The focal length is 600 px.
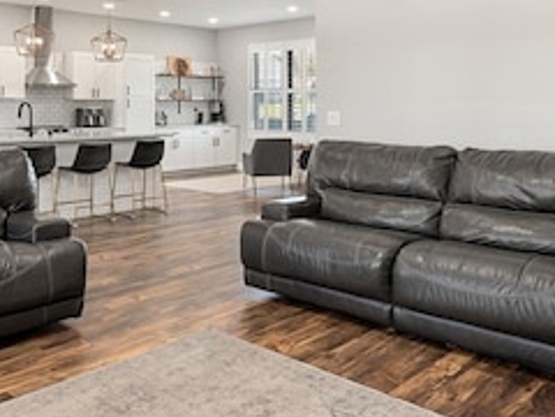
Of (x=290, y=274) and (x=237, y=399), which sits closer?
(x=237, y=399)

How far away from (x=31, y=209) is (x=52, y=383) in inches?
55.8

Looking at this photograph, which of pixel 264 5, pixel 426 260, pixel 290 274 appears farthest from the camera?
pixel 264 5

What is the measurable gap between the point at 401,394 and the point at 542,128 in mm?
2077

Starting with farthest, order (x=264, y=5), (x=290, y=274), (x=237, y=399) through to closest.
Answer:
(x=264, y=5)
(x=290, y=274)
(x=237, y=399)

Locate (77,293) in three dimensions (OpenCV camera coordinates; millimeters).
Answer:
(-1167, 460, 3622)

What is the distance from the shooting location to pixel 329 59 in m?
5.07

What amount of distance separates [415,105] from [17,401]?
3270 mm

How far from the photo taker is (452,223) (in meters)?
3.76

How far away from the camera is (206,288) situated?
14.5ft

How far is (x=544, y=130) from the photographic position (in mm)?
3912

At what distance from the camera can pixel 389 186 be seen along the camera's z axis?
13.6 ft

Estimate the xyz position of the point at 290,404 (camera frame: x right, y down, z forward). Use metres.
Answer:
(0.06, 0.82, 2.78)

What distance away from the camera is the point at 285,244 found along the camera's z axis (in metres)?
3.95

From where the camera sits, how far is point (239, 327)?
3.70m

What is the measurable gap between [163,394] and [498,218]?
2.10m

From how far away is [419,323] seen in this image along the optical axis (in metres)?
3.43

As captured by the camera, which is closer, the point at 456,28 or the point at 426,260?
the point at 426,260

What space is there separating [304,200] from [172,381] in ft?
6.07

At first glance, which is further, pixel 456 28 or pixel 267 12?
pixel 267 12

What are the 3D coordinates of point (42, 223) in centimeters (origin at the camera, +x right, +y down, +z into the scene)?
(-143, 6, 370)

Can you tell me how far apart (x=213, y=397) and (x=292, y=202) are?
5.92 feet

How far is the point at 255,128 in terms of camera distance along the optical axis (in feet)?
37.8
